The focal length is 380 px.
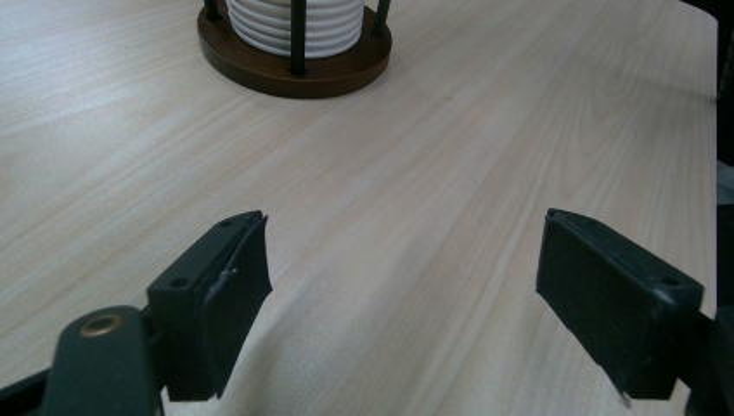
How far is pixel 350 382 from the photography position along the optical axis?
0.113 meters

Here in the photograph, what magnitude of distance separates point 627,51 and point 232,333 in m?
0.374

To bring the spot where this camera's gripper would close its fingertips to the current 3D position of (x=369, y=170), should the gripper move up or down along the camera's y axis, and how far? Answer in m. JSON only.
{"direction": "up", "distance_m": 0.024}

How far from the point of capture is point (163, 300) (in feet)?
0.202

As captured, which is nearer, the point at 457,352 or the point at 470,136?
the point at 457,352

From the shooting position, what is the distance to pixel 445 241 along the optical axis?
6.00 inches

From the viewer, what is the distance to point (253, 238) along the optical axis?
0.283ft

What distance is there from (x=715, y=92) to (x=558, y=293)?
32.9 centimetres

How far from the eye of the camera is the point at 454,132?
197mm

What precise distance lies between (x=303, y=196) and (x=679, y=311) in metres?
0.122

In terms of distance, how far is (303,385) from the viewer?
110 millimetres

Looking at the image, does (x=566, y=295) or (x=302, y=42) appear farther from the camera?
(x=302, y=42)

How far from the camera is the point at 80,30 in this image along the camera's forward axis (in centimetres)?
19.2

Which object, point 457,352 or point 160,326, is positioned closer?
point 160,326

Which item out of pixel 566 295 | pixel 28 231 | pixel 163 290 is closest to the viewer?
pixel 163 290

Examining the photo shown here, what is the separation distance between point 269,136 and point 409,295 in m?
0.095

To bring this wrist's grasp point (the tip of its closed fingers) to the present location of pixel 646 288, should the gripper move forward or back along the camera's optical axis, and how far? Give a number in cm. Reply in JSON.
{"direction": "back", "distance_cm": 5.0}

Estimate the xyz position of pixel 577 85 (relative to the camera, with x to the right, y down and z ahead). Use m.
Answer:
(0.144, -0.084, 0.256)

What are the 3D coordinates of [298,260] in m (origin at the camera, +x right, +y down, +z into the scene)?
(-0.025, 0.019, 0.135)

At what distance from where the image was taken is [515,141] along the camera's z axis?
0.667 ft

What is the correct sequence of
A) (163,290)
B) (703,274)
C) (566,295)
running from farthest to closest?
1. (703,274)
2. (566,295)
3. (163,290)

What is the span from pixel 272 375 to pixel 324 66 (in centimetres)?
14.6

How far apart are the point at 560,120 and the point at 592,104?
4.1cm

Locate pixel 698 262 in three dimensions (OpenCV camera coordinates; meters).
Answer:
(0.153, 0.025, 0.172)

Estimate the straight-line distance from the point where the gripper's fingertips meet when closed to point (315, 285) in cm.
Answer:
3.8

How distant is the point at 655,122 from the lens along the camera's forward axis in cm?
24.6

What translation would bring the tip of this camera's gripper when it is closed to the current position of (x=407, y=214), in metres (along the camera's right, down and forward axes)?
(0.007, -0.005, 0.044)
